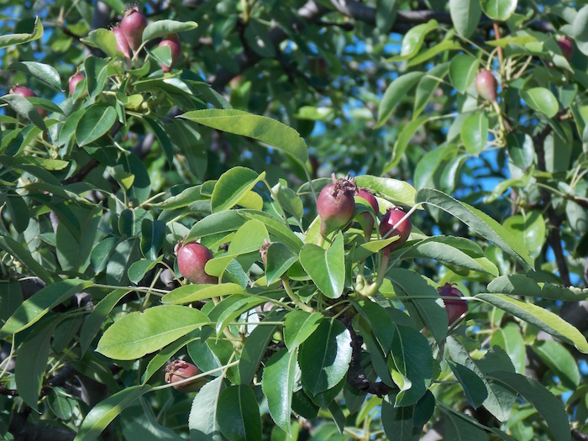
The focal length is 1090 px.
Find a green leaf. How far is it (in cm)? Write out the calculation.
Pixel: (253, 129)
Edges: (186, 112), (307, 148)
Span in the image = √((307 - 186)² + (148 - 112)²) = 126 px
Physical span ≈ 7.3 cm
Distance from the camera = focal length · physical span / span in the image = 1090 · 7.3 / 126 = 63.2 cm
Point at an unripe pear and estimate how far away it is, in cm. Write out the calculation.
Pixel: (336, 204)
Edges: (325, 235), (344, 178)
Span in the image = √((344 - 325)² + (235 - 178)²) = 60 px
Physical span ≈ 3.5 cm
Distance from the camera = focal length · physical span / span in the image = 1090 · 3.5 / 60 = 63.6 cm
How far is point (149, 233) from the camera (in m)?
0.772
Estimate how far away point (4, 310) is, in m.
0.809
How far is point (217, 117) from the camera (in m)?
0.614
